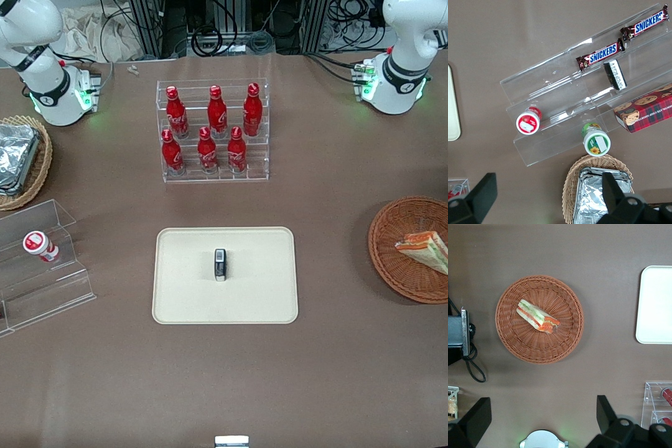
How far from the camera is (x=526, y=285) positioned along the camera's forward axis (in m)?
0.599

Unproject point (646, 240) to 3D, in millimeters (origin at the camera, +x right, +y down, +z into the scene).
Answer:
(282, -311, 575)

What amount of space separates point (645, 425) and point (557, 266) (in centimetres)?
70.1

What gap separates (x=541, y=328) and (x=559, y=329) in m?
0.122

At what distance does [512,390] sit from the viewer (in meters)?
0.722

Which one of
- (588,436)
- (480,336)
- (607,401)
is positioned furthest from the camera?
(588,436)

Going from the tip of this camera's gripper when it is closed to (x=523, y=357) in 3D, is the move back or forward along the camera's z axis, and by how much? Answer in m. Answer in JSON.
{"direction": "forward", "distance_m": 0.475}

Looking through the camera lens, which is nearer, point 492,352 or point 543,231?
point 543,231

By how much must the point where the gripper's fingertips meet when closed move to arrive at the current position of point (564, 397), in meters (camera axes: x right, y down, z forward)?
(0.024, 0.188, 0.547)

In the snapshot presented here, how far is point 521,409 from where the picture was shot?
0.736 meters

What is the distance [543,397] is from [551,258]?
51.7 centimetres

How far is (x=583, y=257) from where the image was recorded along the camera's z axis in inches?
23.67

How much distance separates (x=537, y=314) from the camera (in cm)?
54.7

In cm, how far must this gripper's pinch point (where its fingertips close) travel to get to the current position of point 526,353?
50.3

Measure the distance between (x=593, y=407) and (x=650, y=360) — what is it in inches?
11.13

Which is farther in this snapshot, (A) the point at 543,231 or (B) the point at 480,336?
(B) the point at 480,336

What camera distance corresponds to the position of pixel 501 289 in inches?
25.36

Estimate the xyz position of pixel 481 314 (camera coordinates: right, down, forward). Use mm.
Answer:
(-282, -77, 668)

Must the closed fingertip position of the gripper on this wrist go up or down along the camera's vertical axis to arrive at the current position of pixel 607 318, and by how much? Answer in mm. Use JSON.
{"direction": "up", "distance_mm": 117}

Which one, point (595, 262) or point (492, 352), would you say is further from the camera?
point (492, 352)

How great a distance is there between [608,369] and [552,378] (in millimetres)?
218

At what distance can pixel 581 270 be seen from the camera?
61.0 cm

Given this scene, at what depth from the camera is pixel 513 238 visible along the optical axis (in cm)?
60.8

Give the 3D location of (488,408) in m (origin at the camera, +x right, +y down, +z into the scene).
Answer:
(-0.056, 0.057, 0.145)

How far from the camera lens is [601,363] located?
67.1 cm

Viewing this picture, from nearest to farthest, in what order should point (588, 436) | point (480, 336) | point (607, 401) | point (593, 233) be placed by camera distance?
point (607, 401)
point (593, 233)
point (480, 336)
point (588, 436)

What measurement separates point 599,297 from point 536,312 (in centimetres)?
23.0
